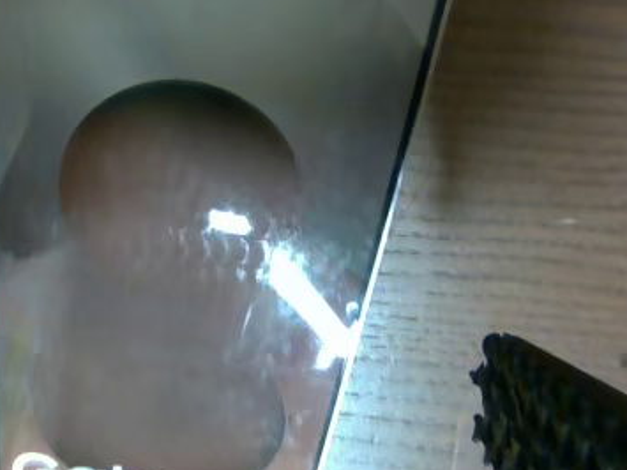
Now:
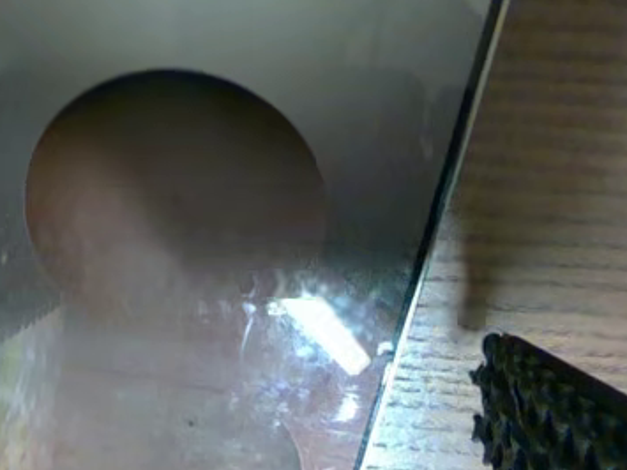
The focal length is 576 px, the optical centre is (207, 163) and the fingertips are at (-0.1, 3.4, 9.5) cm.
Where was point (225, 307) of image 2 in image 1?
[221, 274]
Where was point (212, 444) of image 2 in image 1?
[210, 392]
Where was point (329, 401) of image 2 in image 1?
[307, 352]
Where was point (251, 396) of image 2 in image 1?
[243, 350]
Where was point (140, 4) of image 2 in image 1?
[154, 28]
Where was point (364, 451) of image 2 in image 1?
[337, 398]
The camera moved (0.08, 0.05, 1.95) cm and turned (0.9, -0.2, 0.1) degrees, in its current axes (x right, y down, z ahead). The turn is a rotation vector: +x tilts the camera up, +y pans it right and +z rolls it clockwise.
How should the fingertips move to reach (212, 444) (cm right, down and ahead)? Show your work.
In image 1: (210, 392)
Lens distortion: small
Without the rotation = (210, 392) rotated by (-0.9, 0.2, -0.1) degrees = (212, 403)
Shift in y = 403 - 444 = -41 px
Pixels from centre = 403 - 163 = 240 px
Depth = (focal length × move down - pixels from centre × move ahead) / shift = (576 × 0.05 - 240 × 1.95) / (-41) = (28.8 - 468) / (-41) = -439.2 / (-41) = 10.7 cm
Right of the camera = (x - centre x) × depth / focal length = (212 - 207) × 10.7 / 576 = 0.1 cm
Down from the camera = (y - centre y) × depth / focal length = (444 - 163) × 10.7 / 576 = 5.2 cm
Offset = (right, down, depth) - fingertips = (0.1, 5.2, 10.7) - (-0.1, 3.4, 9.5) = (0.2, 1.8, 1.2) cm
Between the fingers? no
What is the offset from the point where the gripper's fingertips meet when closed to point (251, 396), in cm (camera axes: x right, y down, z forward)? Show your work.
In image 1: (243, 350)
Lens distortion: small
Without the rotation = (243, 350) rotated by (-0.9, 0.2, -0.1) degrees = (246, 360)
Shift in y = 360 - 396 = -36 px
Pixels from centre = 360 - 163 = 197 px
Depth = (focal length × move down - pixels from centre × move ahead) / shift = (576 × 0.05 - 197 × 1.95) / (-36) = (28.8 - 384.15) / (-36) = -355.35 / (-36) = 9.9 cm
Right of the camera = (x - centre x) × depth / focal length = (251 - 207) × 9.9 / 576 = 0.8 cm
Down from the camera = (y - centre y) × depth / focal length = (396 - 163) × 9.9 / 576 = 4.0 cm
Offset = (right, down, depth) - fingertips = (0.8, 4.0, 9.9) - (-0.1, 3.4, 9.5) = (0.9, 0.6, 0.4) cm
Between the fingers? yes
